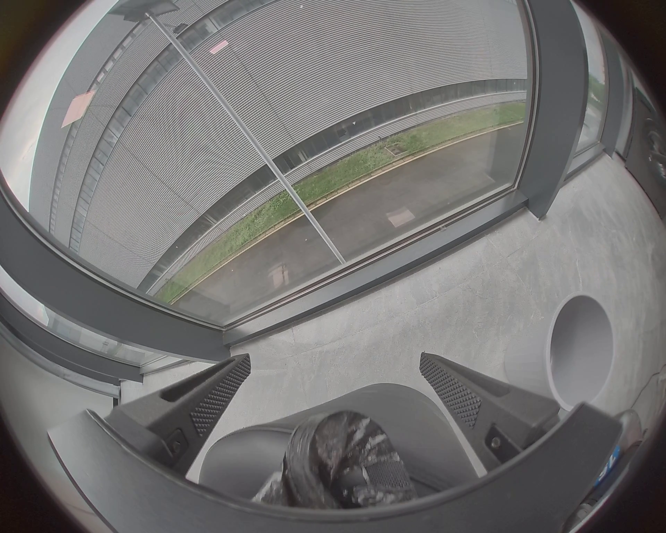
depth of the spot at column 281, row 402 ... 520 millimetres
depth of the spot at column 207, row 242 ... 376 millimetres
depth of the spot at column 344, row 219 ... 459 millimetres
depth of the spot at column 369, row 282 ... 560 millimetres
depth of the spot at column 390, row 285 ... 570 millimetres
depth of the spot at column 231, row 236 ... 389 millimetres
